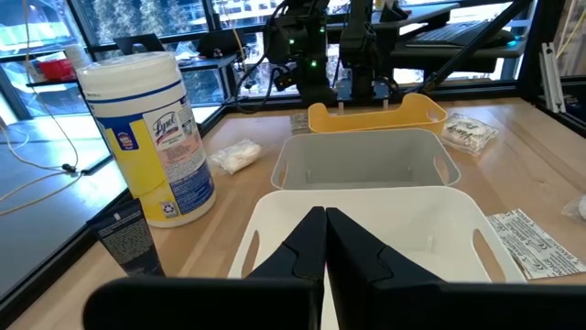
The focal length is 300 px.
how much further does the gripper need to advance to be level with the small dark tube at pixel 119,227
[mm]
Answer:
143 millimetres
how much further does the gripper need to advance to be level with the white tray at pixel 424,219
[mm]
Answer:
159 millimetres
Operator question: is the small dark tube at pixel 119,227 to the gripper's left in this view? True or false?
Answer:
true
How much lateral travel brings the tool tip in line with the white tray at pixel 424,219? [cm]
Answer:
right 11.5 centimetres
